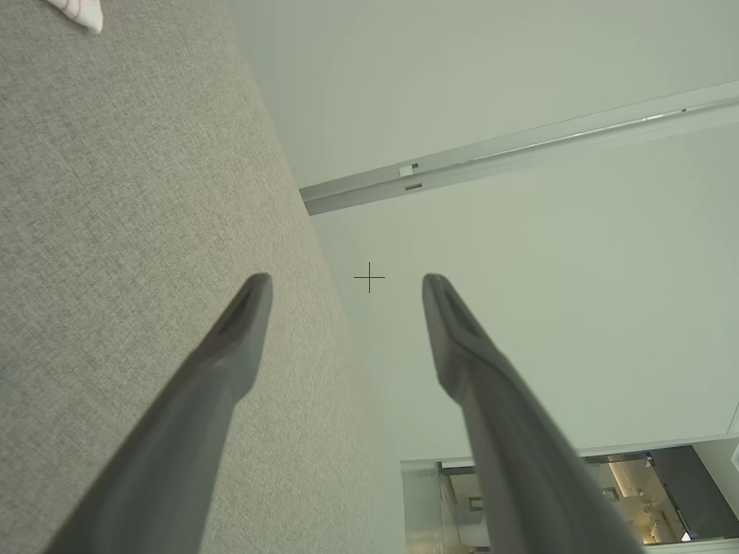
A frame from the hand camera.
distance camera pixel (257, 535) 23.2 cm
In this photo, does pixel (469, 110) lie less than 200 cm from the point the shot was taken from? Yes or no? Yes
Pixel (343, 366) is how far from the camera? 45.2 cm
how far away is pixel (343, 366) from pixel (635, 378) 92.6 cm
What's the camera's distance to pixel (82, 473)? 13.6 cm
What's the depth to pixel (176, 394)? 6.6 cm
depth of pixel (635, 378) 102.2 cm
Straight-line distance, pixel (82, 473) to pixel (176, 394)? 11.8 cm
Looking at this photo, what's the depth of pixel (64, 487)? 12.9 cm
